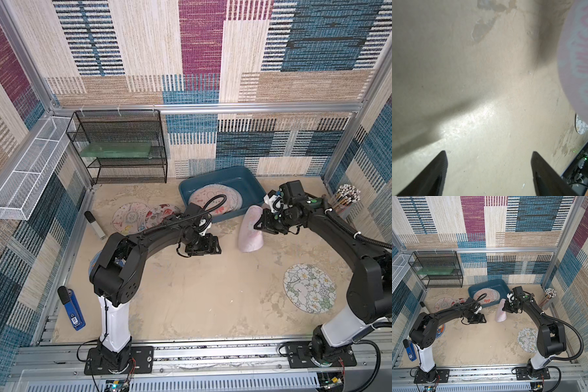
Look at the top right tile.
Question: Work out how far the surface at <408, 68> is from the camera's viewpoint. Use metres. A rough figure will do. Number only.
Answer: 0.08

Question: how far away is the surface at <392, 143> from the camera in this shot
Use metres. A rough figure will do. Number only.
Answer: 0.09

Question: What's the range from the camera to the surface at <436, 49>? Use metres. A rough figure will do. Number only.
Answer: 0.09

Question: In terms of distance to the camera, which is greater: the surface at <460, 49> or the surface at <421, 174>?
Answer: surface at <460, 49>

